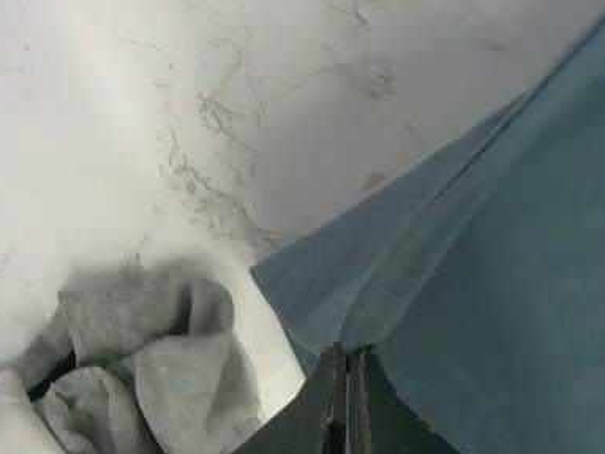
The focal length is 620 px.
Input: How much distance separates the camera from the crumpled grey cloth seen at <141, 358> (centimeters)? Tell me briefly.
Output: Depth: 24.1 centimeters.
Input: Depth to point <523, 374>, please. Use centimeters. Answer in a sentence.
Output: I'd say 26.2 centimeters.
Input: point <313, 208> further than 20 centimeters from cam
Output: Yes.
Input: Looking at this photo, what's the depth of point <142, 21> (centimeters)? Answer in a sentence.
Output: That's 27.2 centimeters.
